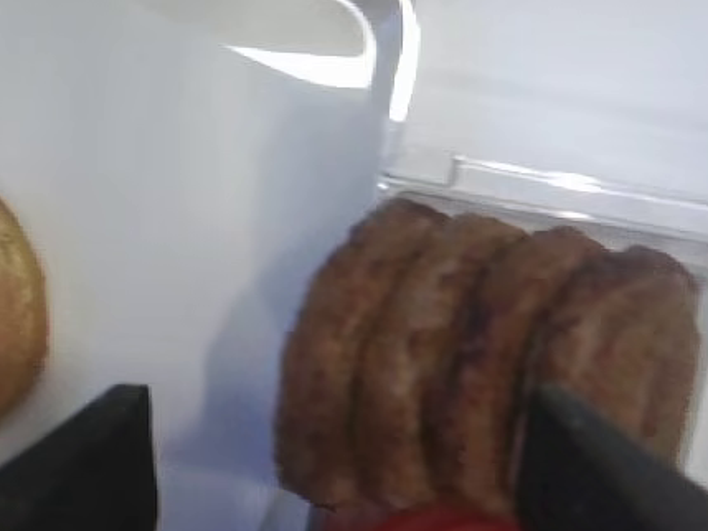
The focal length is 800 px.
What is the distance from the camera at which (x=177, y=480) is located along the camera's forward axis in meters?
0.274

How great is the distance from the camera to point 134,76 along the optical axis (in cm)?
26.8

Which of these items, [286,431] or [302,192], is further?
[302,192]

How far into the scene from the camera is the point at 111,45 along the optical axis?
267 millimetres

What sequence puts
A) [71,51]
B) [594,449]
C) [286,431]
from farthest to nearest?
1. [71,51]
2. [286,431]
3. [594,449]

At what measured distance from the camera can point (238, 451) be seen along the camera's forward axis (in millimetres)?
274

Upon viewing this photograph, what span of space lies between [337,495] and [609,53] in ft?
0.571

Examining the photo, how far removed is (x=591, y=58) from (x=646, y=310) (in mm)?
94

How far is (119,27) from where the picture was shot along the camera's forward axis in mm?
267

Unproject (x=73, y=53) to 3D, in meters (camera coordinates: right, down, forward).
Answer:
(-0.092, -0.070, 0.267)

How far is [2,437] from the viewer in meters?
0.271

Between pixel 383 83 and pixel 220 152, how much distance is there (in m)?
0.059

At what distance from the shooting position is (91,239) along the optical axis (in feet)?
0.885

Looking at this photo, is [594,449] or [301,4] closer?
[594,449]

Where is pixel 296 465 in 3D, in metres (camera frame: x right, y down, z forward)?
(-0.014, 0.050, 0.199)

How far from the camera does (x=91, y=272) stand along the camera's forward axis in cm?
27.0

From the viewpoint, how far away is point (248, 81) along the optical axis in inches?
10.61

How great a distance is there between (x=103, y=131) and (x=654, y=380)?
19.4 cm

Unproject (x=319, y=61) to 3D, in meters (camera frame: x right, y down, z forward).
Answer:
(-0.012, -0.068, 0.270)

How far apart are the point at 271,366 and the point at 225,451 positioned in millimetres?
33

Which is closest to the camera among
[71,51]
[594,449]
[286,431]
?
[594,449]

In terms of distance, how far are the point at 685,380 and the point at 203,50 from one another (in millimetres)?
189

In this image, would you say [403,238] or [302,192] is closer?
[403,238]
